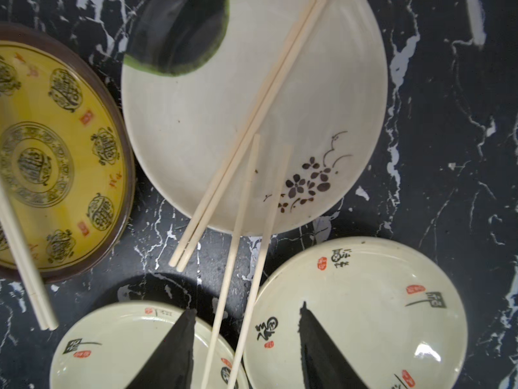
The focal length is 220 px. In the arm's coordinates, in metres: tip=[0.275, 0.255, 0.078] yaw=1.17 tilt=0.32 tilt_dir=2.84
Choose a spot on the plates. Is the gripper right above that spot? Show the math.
Plates: pixel (366, 320)
Where the gripper would land: (258, 268)
Offset right in the picture ≈ 0.082 m
Offset up in the picture ≈ -0.045 m
Picture right, in the arm's axes = (cos(yaw), sin(yaw)) = (cos(1.17), sin(1.17)) = (0.390, 0.921)
Picture up, in the arm's axes = (-sin(yaw), cos(yaw)) = (-0.921, 0.390)
Move = offset right × picture right + offset up × picture up = 0.082 × (0.390, 0.921) + (-0.045) × (-0.921, 0.390) = (0.073, 0.058) m
Goal = tip + move = (0.275, 0.255) + (0.073, 0.058) = (0.348, 0.313) m
Length of the move = √(0.073² + 0.058²) = 0.093 m
Lined up (within 0.02 m)? 0.093 ≥ 0.02, so no
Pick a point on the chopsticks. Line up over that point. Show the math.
Chopsticks: pixel (247, 135)
Where the gripper would land: (258, 268)
Offset right in the picture ≈ -0.008 m
Offset up in the picture ≈ 0.080 m
Picture right, in the arm's axes = (cos(yaw), sin(yaw)) = (cos(1.17), sin(1.17)) = (0.390, 0.921)
Picture up, in the arm's axes = (-sin(yaw), cos(yaw)) = (-0.921, 0.390)
Move = offset right × picture right + offset up × picture up = -0.008 × (0.390, 0.921) + 0.080 × (-0.921, 0.390) = (-0.077, 0.024) m
Goal = tip + move = (0.275, 0.255) + (-0.077, 0.024) = (0.198, 0.279) m
Length of the move = √((-0.077)² + 0.024²) = 0.081 m
Lined up before the move (within 0.02 m)? 0.081 ≥ 0.02, so no
